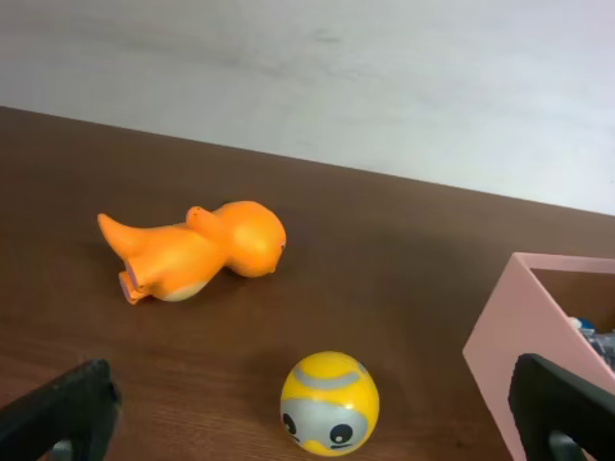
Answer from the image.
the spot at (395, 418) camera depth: 27.6cm
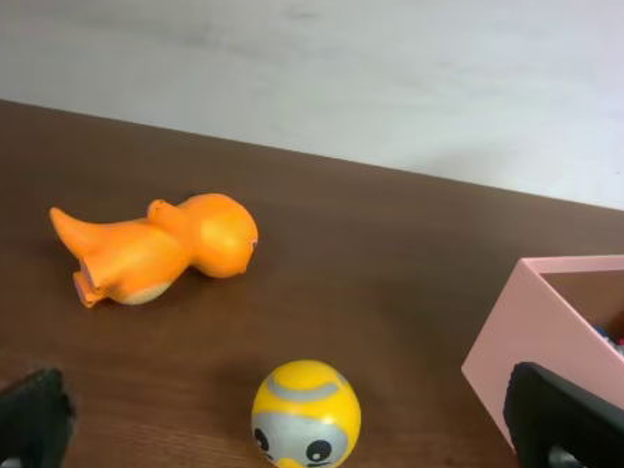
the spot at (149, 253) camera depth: 30.7cm
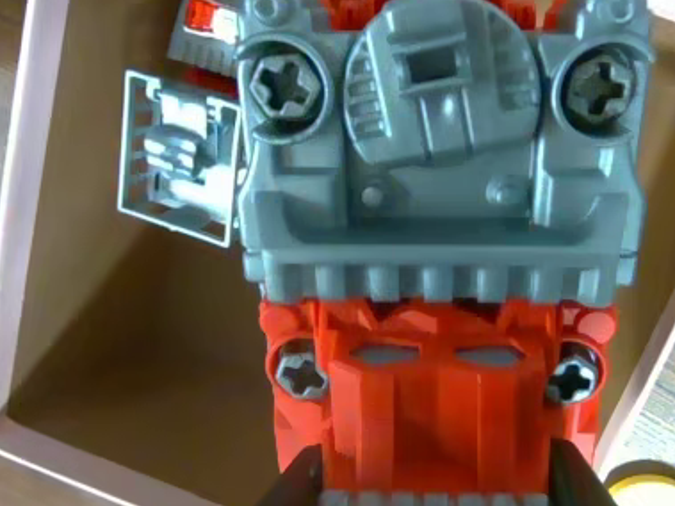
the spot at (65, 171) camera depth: 19.0cm
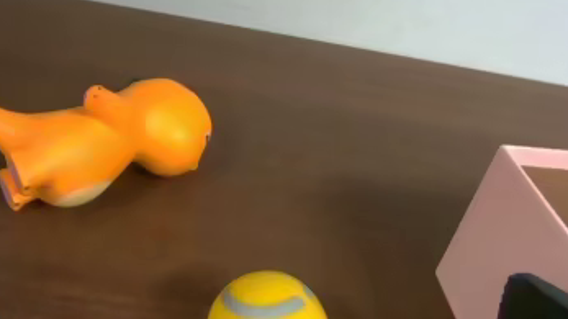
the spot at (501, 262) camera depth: 28.8cm
